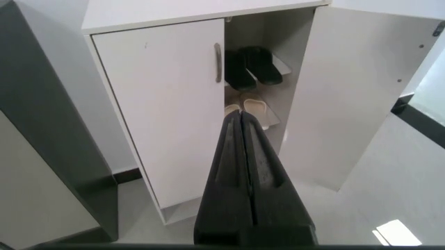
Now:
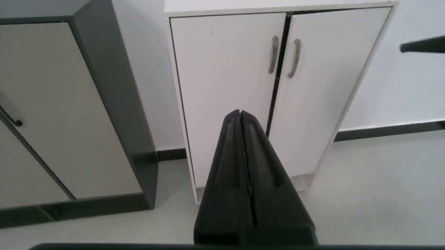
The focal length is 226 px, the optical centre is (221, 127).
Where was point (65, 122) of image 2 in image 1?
out of view
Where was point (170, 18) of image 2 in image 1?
[92, 35]
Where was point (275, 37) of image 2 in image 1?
[217, 45]
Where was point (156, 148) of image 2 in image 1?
[112, 172]
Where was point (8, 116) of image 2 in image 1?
out of view
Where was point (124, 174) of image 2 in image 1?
[74, 211]
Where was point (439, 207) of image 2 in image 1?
[392, 184]
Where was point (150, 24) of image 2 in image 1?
[79, 39]
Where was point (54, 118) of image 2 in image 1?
out of view
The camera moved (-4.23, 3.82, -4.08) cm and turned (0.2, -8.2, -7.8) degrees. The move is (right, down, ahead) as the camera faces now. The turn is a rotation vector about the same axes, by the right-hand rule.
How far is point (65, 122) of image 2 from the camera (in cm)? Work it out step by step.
Same point in image 1: out of view, so can't triangulate
Depth ≈ 60.7 cm
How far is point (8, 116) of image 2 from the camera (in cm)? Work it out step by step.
Same point in image 1: out of view, so can't triangulate
Depth ≈ 56.7 cm
